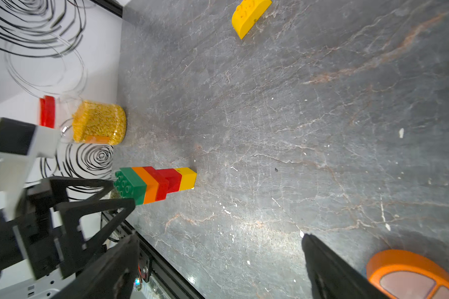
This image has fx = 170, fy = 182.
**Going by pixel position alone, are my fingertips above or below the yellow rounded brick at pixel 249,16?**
Below.

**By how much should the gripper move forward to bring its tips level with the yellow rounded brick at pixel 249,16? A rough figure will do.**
Roughly 26 cm.

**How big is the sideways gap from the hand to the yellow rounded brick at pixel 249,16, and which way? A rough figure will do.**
Right: 4 cm.

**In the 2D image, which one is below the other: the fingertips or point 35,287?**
Point 35,287.

